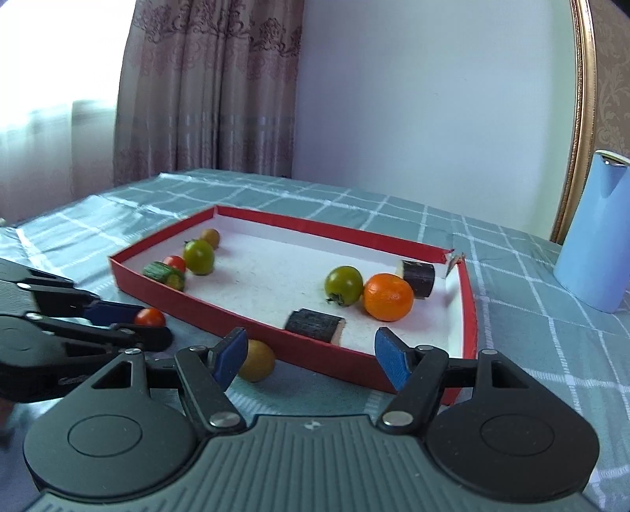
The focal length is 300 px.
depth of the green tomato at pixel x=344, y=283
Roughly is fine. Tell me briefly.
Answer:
Roughly 10 in from the viewpoint.
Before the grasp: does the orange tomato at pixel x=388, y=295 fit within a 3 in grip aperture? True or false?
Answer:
True
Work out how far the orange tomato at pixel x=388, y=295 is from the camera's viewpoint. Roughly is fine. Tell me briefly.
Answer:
Maybe 9 in.
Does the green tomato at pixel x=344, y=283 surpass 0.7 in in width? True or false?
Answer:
True
